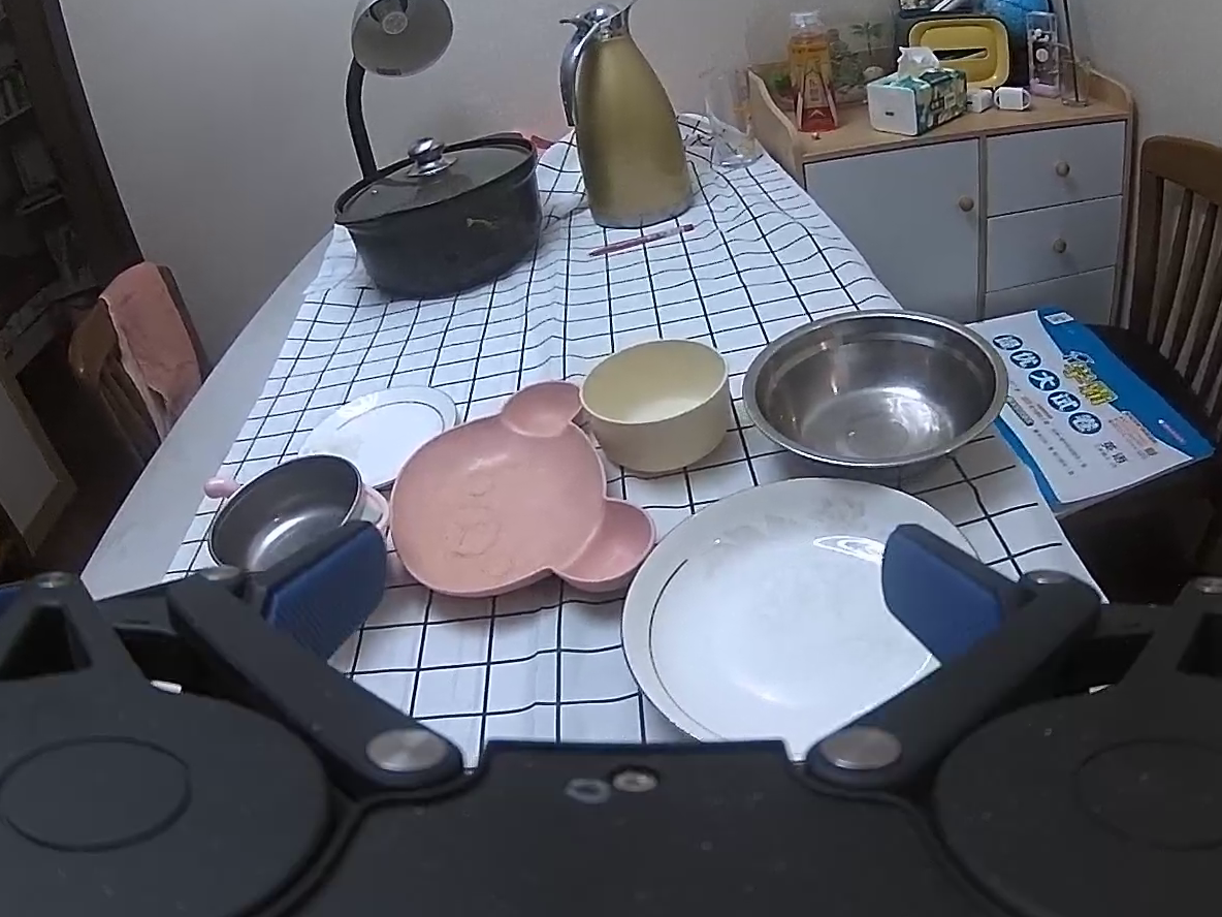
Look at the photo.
The real width of the black pot is roughly 24.4 centimeters.
Of the black pot and the large white plate seen at (759,627), the more remote from the camera is the black pot.
The z-distance from the camera to the steel bowl seen at (850,388) is 58.8 centimeters.
